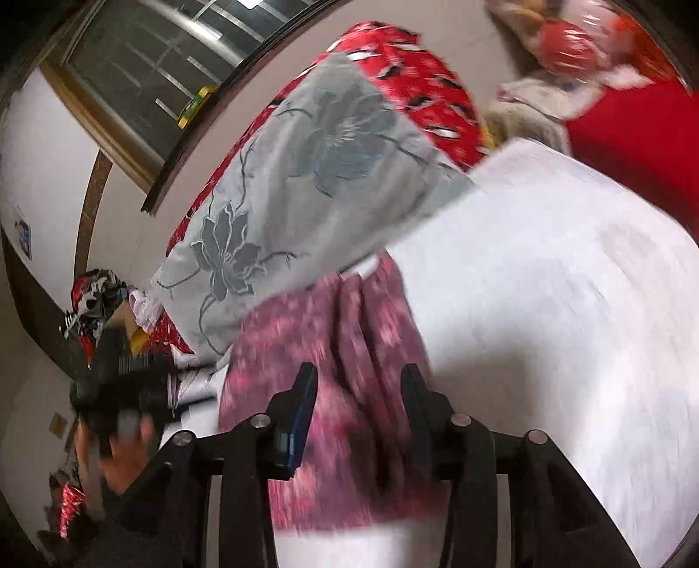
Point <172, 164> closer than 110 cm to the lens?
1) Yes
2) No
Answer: 1)
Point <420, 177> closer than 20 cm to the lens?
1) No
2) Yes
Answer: 1)
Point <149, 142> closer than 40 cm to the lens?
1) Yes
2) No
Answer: 2)
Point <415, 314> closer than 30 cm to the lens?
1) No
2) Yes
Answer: 2)
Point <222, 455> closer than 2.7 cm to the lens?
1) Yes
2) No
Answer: 2)
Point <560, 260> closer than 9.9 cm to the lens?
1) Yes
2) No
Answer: 2)
